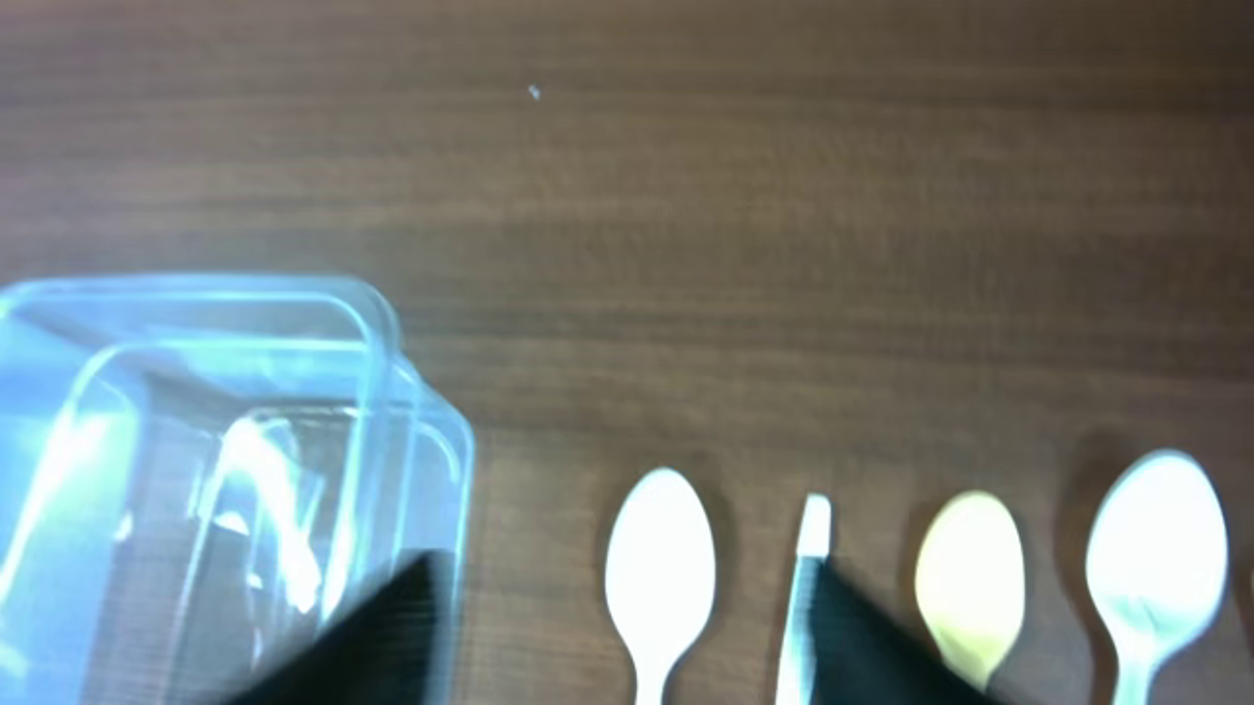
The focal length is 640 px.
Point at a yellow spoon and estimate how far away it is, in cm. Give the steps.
Position in the image: (968, 576)
Endpoints: (916, 591), (1023, 591)
Size in the image = 1023 - 916 = 107 px
Physical size ~ 3.4 cm
Depth = focal length * physical size / size in the image = 640 * 3.4 / 107 = 20.3 cm
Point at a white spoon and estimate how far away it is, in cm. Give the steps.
Position in the image: (659, 557)
Endpoints: (606, 586), (714, 586)
Size in the image = 714 - 606 = 108 px
Physical size ~ 3.8 cm
Depth = focal length * physical size / size in the image = 640 * 3.8 / 108 = 22.5 cm
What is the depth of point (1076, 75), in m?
0.284
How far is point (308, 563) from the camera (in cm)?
24.4
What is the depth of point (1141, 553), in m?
0.205
